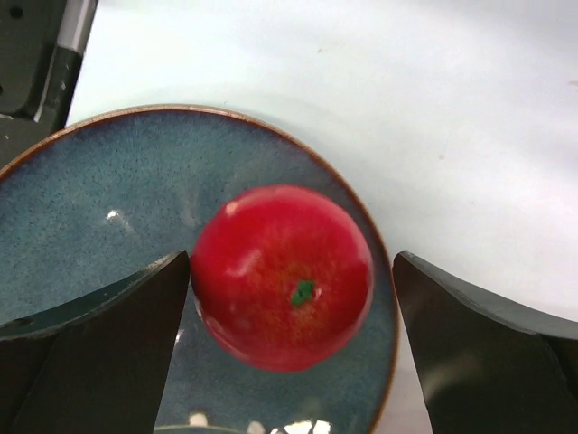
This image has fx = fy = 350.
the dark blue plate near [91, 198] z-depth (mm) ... 174
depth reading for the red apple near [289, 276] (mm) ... 121
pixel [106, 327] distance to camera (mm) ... 86
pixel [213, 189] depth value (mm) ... 186
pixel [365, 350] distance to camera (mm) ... 187
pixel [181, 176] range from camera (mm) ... 182
